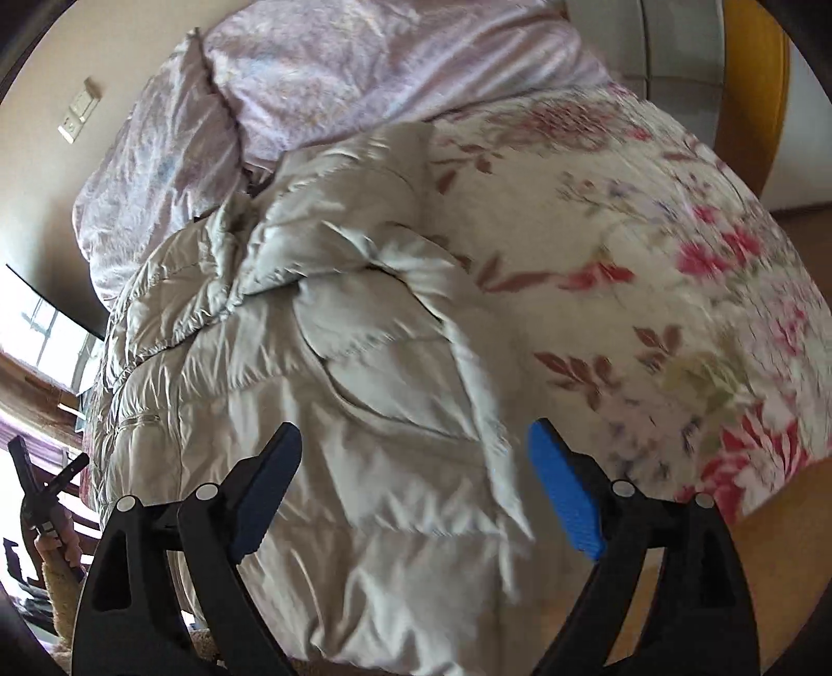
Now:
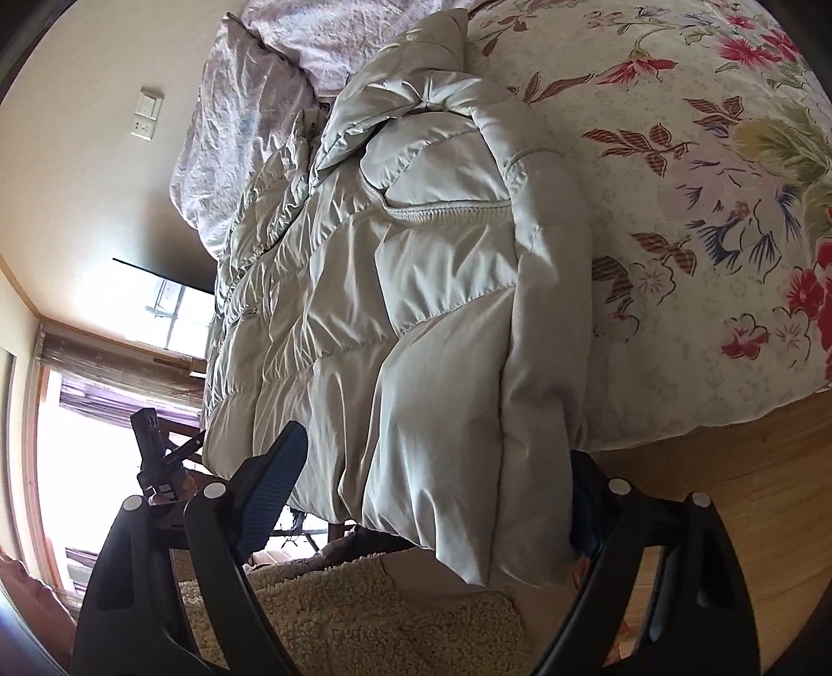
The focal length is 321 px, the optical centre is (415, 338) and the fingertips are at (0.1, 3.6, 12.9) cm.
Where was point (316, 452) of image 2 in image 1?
[278, 610]
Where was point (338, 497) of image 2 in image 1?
[311, 646]
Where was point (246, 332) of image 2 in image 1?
[151, 445]
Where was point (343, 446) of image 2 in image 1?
[315, 615]
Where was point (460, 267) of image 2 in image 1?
[443, 510]
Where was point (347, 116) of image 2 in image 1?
[291, 252]
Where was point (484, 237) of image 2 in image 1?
[467, 492]
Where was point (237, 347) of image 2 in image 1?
[141, 460]
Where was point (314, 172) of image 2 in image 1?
[238, 291]
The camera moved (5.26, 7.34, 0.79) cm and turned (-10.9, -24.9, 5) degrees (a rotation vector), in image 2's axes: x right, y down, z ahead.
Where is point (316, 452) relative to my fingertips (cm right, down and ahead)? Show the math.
In image 1: (278, 610)
Lens distortion: too large to triangulate
Depth by eye: about 16.2 cm
Right of the camera: about -5.4 cm
Down from the camera: about 6.3 cm
From the fingertips = (right, down, depth) - fingertips = (-5.4, 6.3, 16.2) - (0.1, 3.6, 12.9) = (-5.5, 2.7, 3.3) cm
Between the fingers? no
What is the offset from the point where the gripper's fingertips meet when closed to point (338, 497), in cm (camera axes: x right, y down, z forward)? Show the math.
In image 1: (311, 646)
Lens distortion: too large to triangulate
Depth by eye: about 14.6 cm
Right of the camera: about -3.9 cm
Down from the camera: about 8.1 cm
From the fingertips = (right, down, depth) - fingertips = (-3.9, 8.1, 14.6) - (0.1, 3.6, 12.9) = (-4.0, 4.5, 1.7) cm
Between the fingers? no
